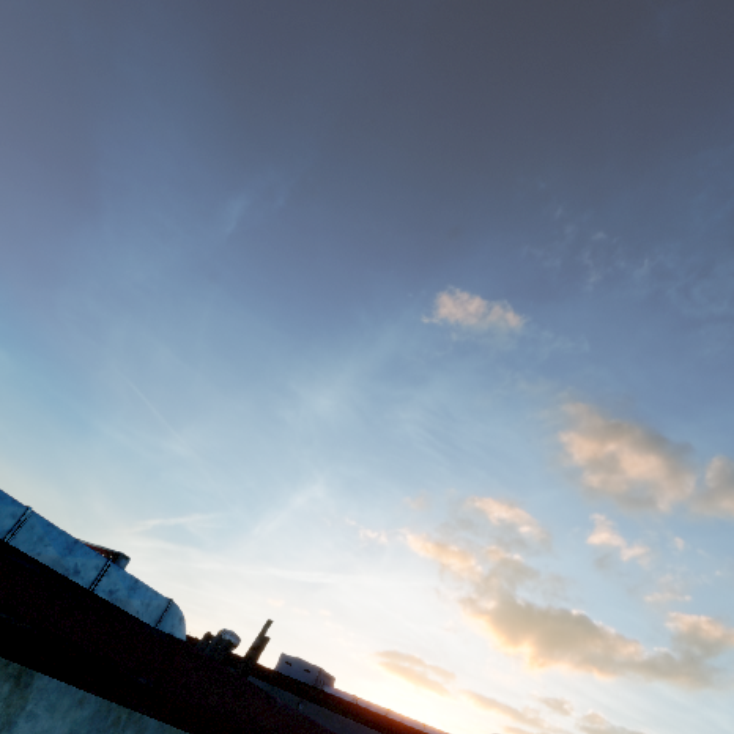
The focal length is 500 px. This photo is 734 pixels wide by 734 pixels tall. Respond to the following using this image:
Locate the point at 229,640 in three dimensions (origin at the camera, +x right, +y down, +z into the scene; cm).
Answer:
(-312, 621, 1062)

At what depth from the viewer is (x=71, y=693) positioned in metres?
1.59

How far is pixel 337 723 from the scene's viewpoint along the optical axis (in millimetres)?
8750

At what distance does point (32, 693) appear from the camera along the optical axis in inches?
58.5

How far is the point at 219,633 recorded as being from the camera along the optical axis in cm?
1194

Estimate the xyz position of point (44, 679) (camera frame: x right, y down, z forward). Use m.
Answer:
(-1.06, 1.04, 1.52)

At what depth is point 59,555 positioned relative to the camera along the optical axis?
4405 mm

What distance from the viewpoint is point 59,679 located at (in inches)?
59.4

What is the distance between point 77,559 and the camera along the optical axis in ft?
14.9

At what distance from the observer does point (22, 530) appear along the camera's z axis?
13.7 ft

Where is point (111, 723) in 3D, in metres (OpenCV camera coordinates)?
(-0.95, 1.33, 1.70)

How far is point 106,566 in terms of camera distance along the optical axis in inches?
188
